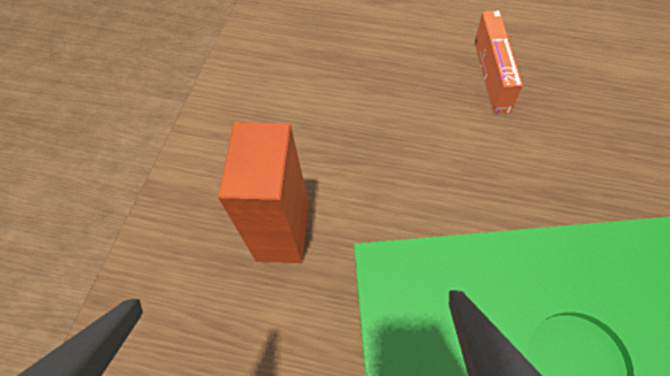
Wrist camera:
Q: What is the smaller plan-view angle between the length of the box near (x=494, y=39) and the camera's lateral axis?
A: around 87°
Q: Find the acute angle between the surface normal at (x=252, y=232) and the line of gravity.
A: around 90°
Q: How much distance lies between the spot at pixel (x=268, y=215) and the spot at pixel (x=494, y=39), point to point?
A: around 195 millimeters
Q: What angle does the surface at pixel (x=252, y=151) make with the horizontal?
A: around 0°
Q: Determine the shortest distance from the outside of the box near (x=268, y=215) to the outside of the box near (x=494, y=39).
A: around 136 millimeters
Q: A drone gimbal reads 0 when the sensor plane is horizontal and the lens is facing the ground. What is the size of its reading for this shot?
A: around 31°
